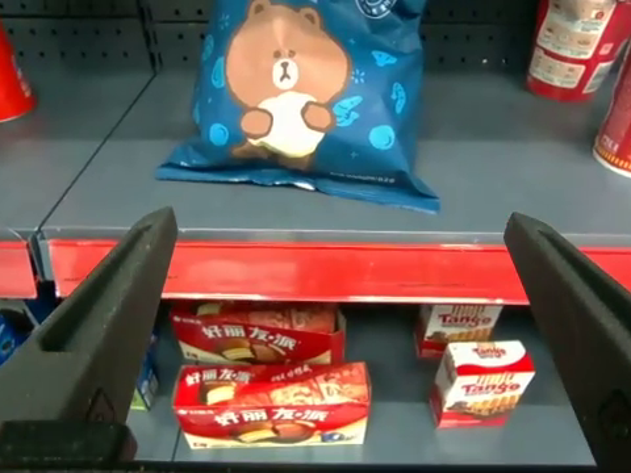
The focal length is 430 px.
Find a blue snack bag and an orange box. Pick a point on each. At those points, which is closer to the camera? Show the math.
Blue snack bag: pixel (308, 87), depth ≈ 28.7 cm
Orange box: pixel (264, 405), depth ≈ 50.5 cm
Compare the depths: 28.7 < 50.5
Answer: blue snack bag
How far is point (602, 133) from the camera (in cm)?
34.7
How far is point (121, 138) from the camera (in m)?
0.384
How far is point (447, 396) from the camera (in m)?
0.542
